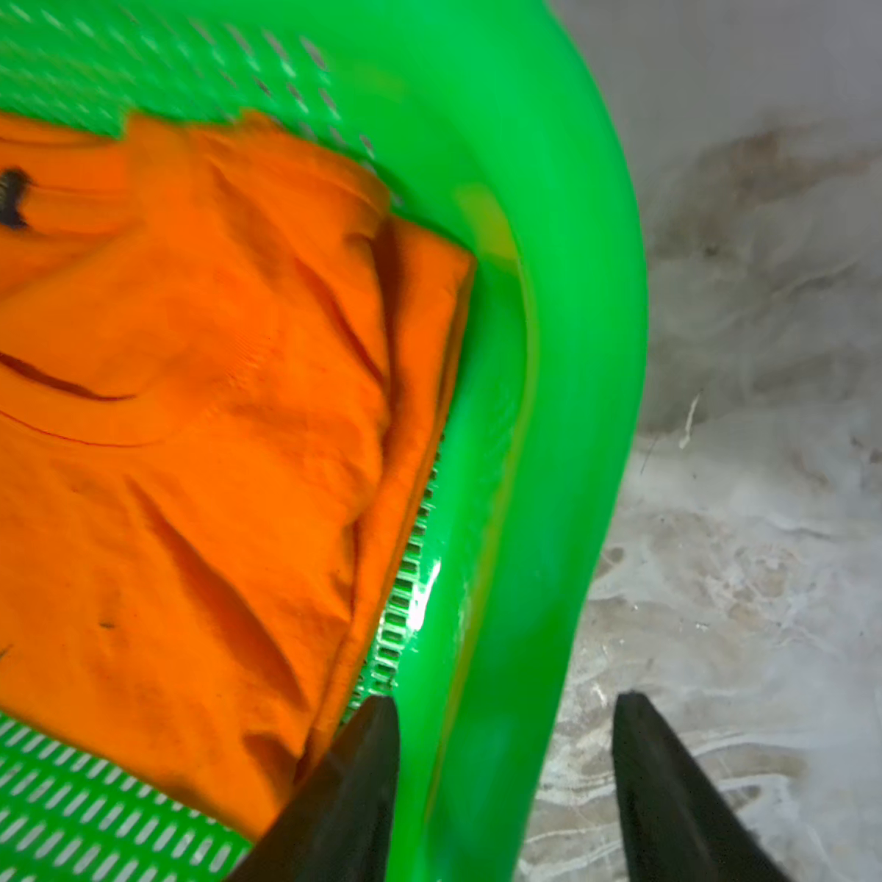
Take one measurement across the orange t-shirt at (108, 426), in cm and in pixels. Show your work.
Actual size ≈ 20.3 cm
Endpoints: (67, 741), (148, 119)
Size in the image = √((148 - 67)² + (741 - 119)²) = 627 px
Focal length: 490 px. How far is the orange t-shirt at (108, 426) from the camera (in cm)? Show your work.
Distance = focal length × actual size / size in the image = 490 × 20.3 / 627 = 15.9 cm
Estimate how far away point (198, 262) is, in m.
0.144
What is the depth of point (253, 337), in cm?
14.9
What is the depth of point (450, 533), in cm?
16.3
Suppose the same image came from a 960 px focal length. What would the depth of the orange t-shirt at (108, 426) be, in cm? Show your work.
Distance = focal length × actual size / size in the image = 960 × 20.3 / 627 = 31.1 cm
